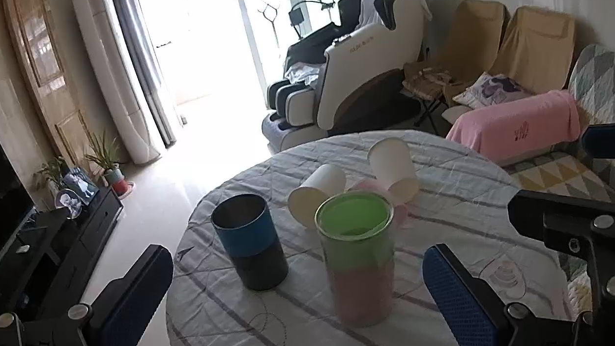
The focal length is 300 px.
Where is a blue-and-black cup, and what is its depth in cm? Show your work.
Pixel: (248, 240)
Edge pixels: (226, 253), (277, 232)
Apparent size = sqrt((277 - 226)^2 + (253 - 232)^2) = 55 px
True size ≈ 6.1 cm
Distance from the camera = focal length * true size / apparent size = 300 * 6.1 / 55 = 33.3 cm
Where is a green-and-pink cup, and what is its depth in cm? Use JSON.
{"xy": [358, 260], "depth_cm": 23.3}
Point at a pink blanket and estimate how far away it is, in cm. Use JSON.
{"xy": [519, 126], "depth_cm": 82.6}
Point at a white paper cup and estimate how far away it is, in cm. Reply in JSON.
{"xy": [318, 191], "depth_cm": 39.4}
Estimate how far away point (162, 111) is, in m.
2.643
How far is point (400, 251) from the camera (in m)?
0.350
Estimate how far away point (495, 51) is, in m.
1.422
